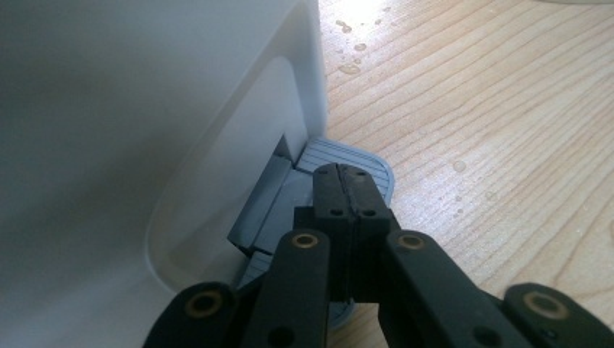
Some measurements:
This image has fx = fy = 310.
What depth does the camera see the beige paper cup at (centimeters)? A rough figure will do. This image doesn't seem to have a beige paper cup in it.
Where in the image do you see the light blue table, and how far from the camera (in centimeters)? I'd need a view that shows the light blue table, and this one doesn't.
The point at [564, 158] closer than the point at [341, 36]? (Y/N) Y.
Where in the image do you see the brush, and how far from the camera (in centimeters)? I can't find the brush in this picture.
From the ribbed grey pedal at [348, 161], how far is the point at [281, 105] (centimeters)? A rough figure will do. Roughly 3 cm.
